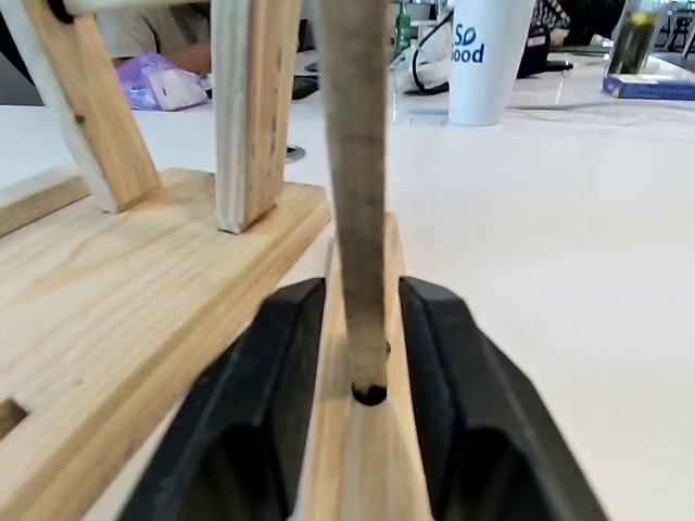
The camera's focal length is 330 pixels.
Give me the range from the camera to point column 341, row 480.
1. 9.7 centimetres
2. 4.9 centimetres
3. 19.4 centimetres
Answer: 1. 9.7 centimetres
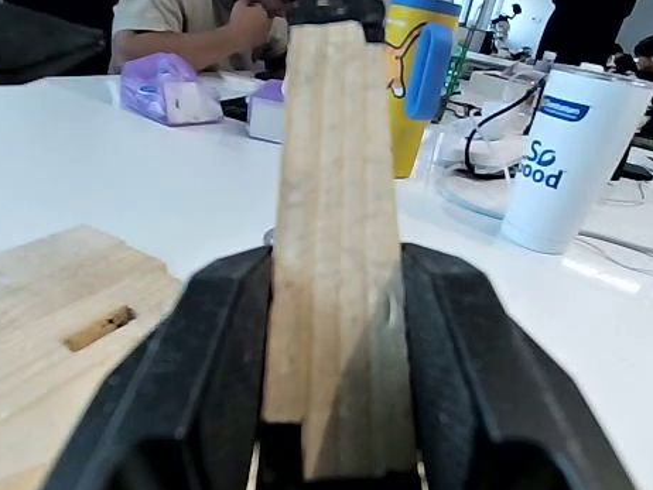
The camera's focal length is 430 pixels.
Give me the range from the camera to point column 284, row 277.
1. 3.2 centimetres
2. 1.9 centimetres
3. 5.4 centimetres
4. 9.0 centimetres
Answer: 4. 9.0 centimetres
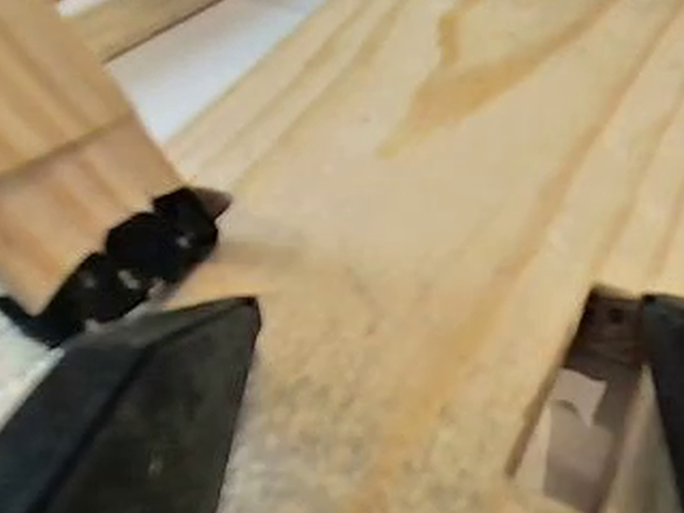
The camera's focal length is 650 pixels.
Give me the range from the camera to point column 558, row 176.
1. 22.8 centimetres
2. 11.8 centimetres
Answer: 2. 11.8 centimetres
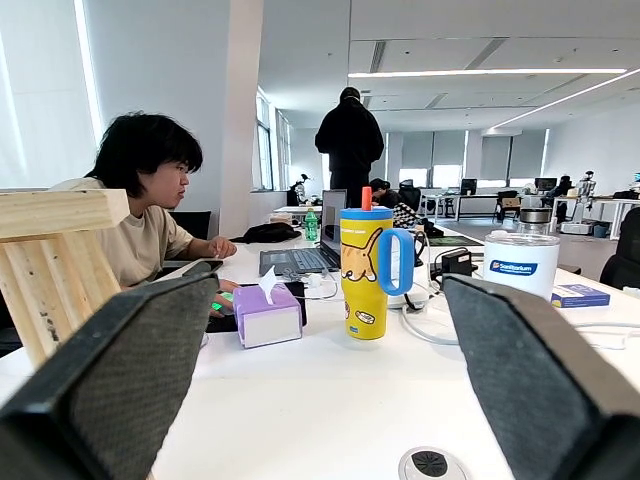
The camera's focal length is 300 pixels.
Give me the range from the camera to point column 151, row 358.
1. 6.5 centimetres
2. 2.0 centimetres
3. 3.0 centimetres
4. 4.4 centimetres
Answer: 1. 6.5 centimetres
